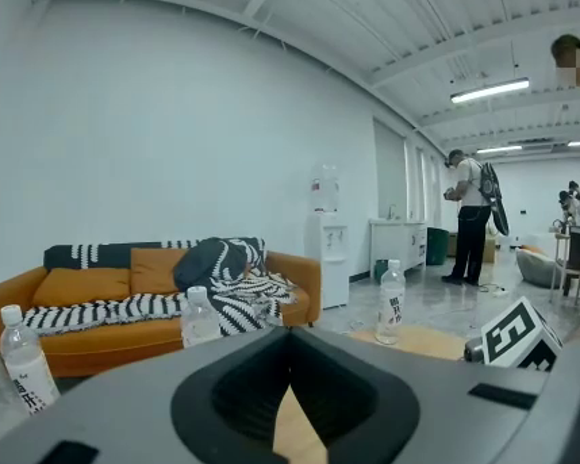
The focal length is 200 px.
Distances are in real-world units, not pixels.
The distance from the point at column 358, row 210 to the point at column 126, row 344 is 2.57 m.
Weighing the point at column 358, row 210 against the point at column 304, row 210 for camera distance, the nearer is the point at column 304, row 210.
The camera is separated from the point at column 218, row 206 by 1.53 m.
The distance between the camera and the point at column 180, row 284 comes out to 1.05 m.
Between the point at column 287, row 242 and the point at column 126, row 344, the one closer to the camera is the point at column 126, row 344.
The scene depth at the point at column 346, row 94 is 2.41 m.
